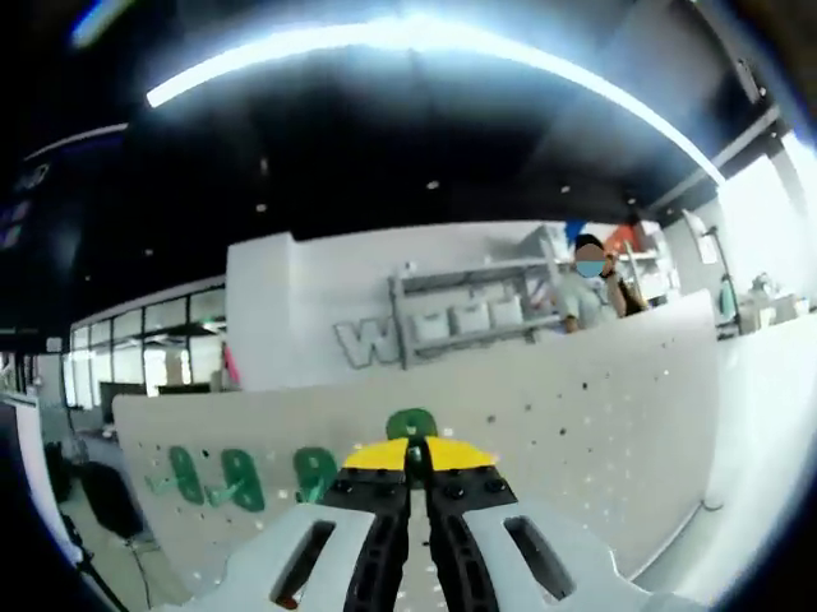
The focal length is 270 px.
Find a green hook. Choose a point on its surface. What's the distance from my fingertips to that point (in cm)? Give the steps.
Where the fingertips would meet: pixel (407, 416), depth: about 12.4 cm
Green hook: pixel (410, 425), depth: about 11.9 cm
Ahead = object depth - fingertip depth = 11.9 - 12.4 = -0.5 cm
Right of the fingertips: about 0.2 cm
Down from the fingertips: about 0.2 cm
Total distance = sqrt(ahead^2 + right^2 + down^2) = sqrt((-0.5)^2 + 0.2^2 + 0.2^2) = 0.6 cm
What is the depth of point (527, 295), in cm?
276.2
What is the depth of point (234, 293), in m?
2.30
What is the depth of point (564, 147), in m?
2.00
